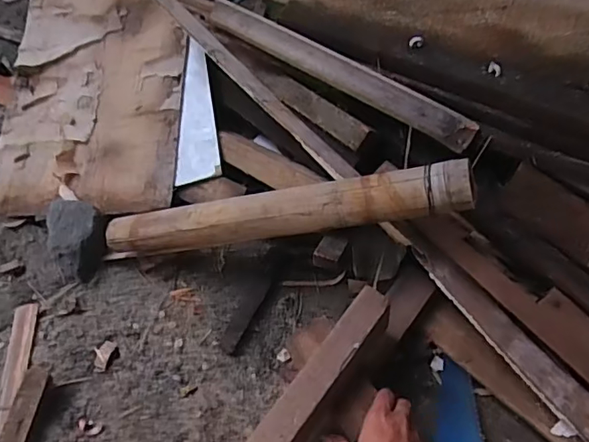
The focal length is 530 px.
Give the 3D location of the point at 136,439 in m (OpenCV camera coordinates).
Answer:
(-0.212, 0.293, 0.724)

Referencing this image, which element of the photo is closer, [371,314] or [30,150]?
[371,314]

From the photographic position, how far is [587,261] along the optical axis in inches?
26.26

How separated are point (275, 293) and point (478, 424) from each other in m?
0.336

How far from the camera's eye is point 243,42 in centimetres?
84.3

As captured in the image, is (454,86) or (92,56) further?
(92,56)

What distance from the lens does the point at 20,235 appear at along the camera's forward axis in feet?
2.936

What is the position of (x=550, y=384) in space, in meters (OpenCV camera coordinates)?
(0.326, 0.207, 0.659)

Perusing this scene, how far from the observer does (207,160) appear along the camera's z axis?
87.2cm

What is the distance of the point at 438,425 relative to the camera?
0.701m

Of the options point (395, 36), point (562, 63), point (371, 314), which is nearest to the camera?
point (371, 314)

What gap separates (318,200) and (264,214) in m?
0.077

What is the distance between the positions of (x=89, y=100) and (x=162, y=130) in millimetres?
158

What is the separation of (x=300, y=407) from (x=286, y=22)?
1.859 feet

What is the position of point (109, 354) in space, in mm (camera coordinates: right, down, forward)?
(-268, 194, 783)

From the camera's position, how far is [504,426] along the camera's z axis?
693 mm

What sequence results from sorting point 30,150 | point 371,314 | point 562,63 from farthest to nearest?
point 30,150 > point 562,63 > point 371,314

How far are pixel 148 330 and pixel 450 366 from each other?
44.0 centimetres

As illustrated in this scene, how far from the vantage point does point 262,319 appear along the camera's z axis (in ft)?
2.602

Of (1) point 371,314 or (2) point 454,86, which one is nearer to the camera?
(1) point 371,314

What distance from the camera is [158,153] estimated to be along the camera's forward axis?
0.891m

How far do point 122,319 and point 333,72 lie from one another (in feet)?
1.595

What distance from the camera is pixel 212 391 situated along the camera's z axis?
29.44 inches
